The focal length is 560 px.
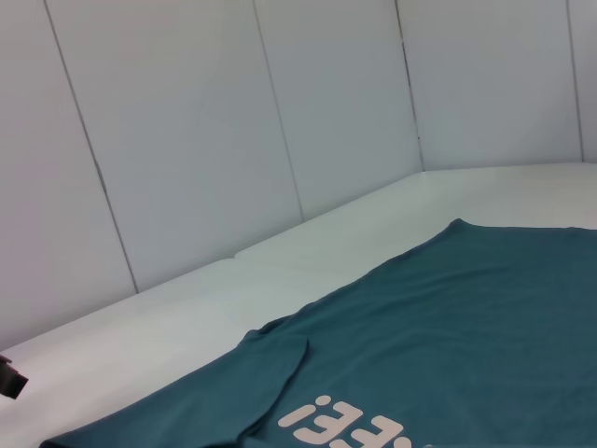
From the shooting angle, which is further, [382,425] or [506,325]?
[506,325]

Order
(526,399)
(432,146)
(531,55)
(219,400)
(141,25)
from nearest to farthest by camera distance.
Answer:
(526,399) < (219,400) < (141,25) < (531,55) < (432,146)

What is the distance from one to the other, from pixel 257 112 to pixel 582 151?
0.633 m

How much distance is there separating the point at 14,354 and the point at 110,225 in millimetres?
247

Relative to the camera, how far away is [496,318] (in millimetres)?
573

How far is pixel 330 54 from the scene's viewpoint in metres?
1.214

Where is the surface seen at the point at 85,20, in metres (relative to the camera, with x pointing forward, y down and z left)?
(0.911, -0.328, 0.348)

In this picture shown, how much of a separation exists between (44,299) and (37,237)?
98mm

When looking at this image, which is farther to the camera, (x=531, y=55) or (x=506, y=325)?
(x=531, y=55)

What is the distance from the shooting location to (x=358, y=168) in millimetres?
1294

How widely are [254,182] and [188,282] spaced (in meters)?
0.258

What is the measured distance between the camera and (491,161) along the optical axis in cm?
126.2

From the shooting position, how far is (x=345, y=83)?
1246mm

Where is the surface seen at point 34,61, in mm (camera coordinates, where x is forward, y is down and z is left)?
(870, -250, 411)

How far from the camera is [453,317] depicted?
0.597 metres

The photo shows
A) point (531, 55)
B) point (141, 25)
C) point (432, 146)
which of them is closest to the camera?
point (141, 25)

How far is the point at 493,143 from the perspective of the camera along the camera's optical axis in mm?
1239

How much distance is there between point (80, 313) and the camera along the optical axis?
93.0 centimetres

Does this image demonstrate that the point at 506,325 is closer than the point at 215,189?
Yes

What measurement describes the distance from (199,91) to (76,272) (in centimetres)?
38.4

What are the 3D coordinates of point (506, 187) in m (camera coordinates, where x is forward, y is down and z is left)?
(1.071, -0.072, -0.381)

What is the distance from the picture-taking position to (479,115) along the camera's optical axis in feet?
4.068

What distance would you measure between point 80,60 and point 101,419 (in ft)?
1.944
